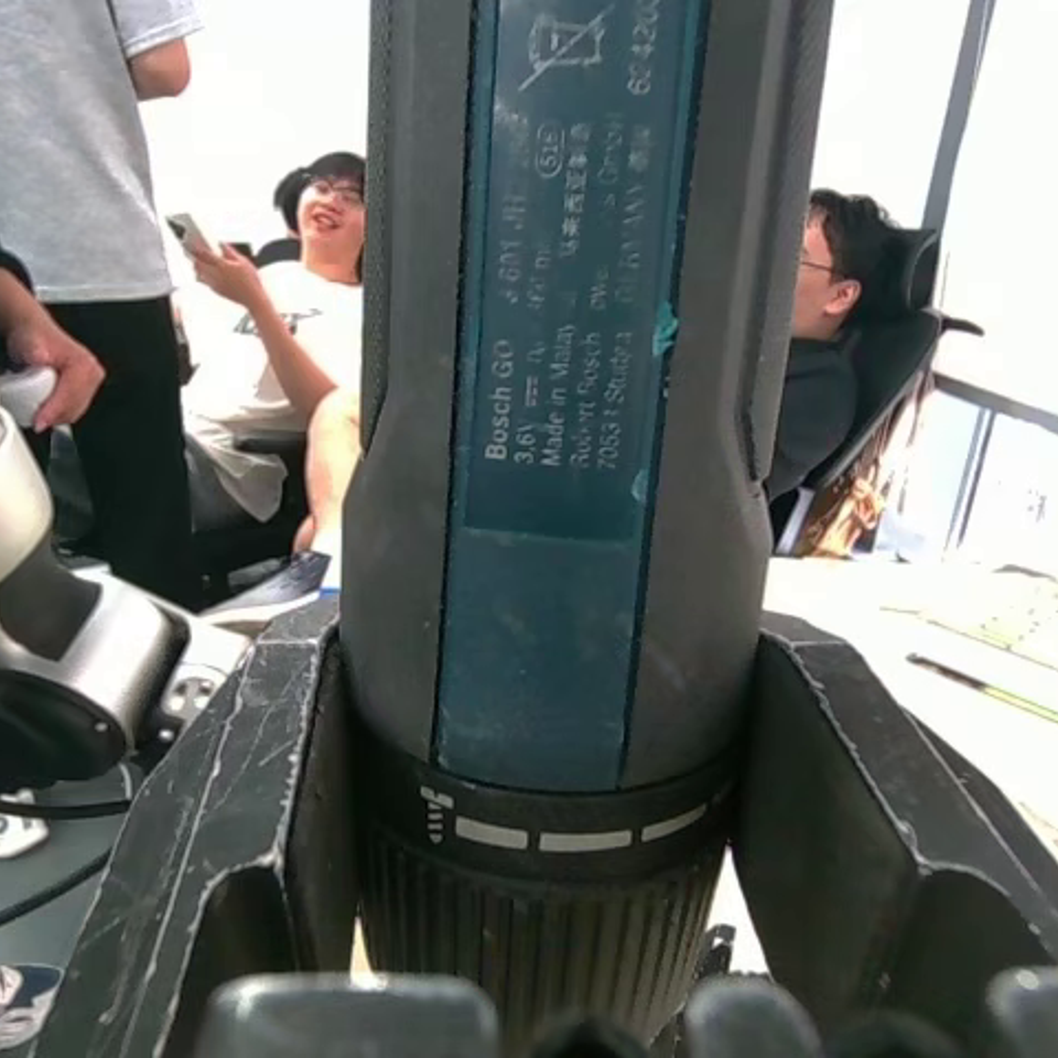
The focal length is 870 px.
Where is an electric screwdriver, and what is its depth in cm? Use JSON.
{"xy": [589, 170], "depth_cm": 6.0}
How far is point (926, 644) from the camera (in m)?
0.58
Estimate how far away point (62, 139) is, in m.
0.98
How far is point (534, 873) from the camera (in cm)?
7.3
